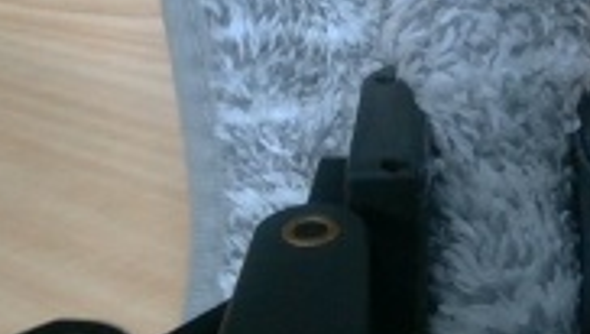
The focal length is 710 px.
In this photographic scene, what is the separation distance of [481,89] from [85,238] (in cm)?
9.2

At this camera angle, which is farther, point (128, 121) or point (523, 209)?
point (128, 121)

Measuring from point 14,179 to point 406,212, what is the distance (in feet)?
0.350

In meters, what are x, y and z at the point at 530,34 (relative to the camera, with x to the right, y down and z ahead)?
(0.030, -0.017, 0.086)

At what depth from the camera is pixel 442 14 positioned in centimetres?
9.0

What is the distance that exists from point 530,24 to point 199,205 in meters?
0.077

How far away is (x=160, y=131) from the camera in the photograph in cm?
15.3

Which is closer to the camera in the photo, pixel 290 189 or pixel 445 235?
pixel 445 235

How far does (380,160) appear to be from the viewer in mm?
79

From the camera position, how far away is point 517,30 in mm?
86

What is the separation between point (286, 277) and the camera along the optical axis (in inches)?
2.64

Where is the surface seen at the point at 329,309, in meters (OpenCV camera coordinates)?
(0.003, 0.012, 0.062)

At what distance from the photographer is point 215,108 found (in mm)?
145

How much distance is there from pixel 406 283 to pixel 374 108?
0.023 meters

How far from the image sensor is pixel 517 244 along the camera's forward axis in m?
0.084

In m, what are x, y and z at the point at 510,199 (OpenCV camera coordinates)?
(0.027, 0.004, 0.085)

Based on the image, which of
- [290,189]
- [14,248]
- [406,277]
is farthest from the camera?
[14,248]

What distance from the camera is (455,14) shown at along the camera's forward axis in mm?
89

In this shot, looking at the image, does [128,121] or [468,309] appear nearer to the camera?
[468,309]

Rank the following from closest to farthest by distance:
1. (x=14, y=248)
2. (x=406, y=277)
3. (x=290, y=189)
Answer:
(x=406, y=277) → (x=290, y=189) → (x=14, y=248)

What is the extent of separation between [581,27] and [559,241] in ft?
0.092

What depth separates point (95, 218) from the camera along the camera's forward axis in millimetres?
150
